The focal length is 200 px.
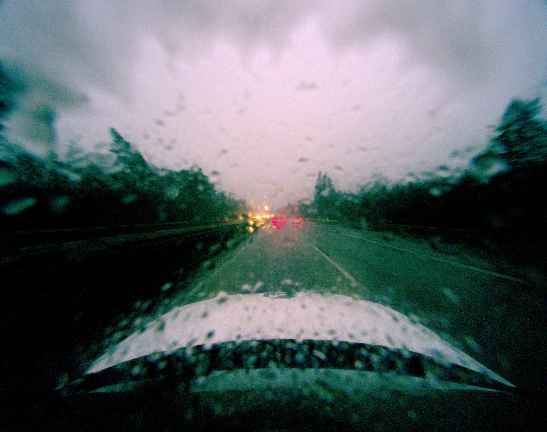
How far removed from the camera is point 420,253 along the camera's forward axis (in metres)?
8.10

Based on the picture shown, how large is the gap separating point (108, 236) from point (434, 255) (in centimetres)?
1003

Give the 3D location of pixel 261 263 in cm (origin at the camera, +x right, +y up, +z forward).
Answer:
(-50, -157, 664)

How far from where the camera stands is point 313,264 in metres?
6.44

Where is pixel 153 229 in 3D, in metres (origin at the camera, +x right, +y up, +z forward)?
(-3.76, -0.45, 6.23)

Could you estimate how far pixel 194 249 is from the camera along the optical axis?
8.42 meters

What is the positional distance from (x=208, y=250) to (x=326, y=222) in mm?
36205

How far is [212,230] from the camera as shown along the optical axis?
12.7 m

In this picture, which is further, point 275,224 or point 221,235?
point 275,224

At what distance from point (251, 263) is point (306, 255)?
2.22 metres

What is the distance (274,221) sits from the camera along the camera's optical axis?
27047 mm

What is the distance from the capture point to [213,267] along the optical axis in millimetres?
6067

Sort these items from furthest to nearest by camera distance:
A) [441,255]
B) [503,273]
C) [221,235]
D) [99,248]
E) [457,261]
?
[221,235] > [441,255] > [457,261] > [503,273] > [99,248]

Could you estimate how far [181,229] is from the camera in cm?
868

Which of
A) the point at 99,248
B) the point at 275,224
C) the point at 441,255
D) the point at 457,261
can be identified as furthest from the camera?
the point at 275,224

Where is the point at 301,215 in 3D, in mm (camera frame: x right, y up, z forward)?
(4942, -200, 41634)

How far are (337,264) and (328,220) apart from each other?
36.5 m

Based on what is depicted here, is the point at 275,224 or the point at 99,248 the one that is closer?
the point at 99,248

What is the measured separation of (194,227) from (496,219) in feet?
89.7

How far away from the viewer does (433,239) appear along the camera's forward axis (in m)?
12.5

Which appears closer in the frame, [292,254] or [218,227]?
[292,254]

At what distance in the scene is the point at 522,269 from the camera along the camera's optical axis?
550 centimetres

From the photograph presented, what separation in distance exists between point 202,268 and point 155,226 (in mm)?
2076
